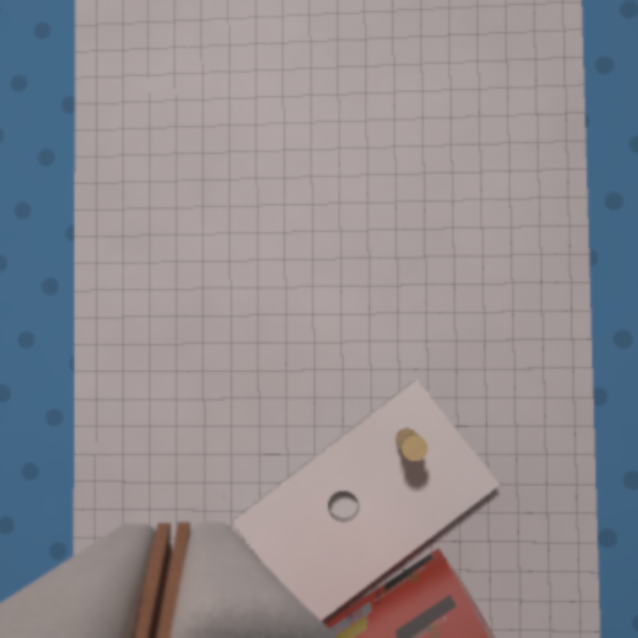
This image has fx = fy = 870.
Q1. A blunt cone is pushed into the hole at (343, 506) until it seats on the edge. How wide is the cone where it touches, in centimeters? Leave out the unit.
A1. 1.6

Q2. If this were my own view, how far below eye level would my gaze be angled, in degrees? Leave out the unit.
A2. 87

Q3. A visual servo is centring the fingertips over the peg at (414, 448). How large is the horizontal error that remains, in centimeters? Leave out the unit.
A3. 5.4

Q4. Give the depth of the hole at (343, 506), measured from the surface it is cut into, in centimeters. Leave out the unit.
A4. 1.4

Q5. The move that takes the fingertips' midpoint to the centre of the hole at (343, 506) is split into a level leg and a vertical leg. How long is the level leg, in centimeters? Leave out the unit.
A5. 5.4

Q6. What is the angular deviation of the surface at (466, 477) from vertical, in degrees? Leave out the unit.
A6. 90

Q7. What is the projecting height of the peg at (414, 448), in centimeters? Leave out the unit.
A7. 4.5

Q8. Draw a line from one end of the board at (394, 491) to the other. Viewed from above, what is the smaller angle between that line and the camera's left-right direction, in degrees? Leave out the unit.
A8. 38

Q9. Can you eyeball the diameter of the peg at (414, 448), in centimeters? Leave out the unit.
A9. 1.1

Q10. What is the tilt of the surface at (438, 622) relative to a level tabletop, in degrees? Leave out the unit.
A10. 90

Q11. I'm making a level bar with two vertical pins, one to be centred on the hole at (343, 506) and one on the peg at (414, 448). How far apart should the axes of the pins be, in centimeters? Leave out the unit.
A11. 4.6

